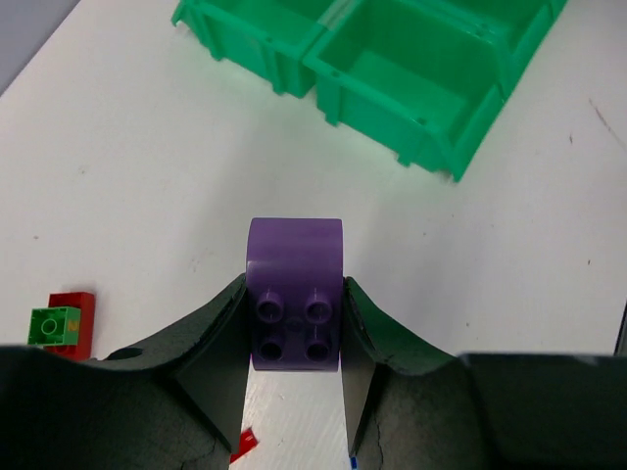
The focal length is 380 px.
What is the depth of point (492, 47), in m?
0.35
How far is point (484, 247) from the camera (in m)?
0.37
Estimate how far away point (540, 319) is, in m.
0.35
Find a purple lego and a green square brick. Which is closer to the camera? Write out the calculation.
Purple lego: pixel (295, 278), depth: about 12.5 cm
Green square brick: pixel (53, 325), depth: about 33.0 cm
Comparison: 12.5 < 33.0
Closer to the camera: purple lego
